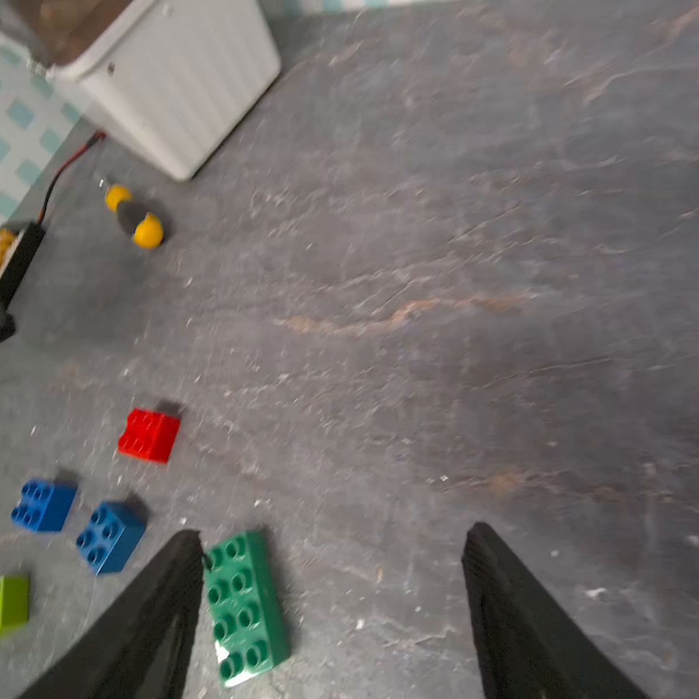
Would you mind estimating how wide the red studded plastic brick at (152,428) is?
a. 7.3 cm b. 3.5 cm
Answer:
b.
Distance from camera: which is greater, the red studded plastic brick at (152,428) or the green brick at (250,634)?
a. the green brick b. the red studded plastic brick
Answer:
b.
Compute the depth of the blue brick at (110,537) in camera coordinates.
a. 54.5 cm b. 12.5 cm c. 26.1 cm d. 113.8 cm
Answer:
c.
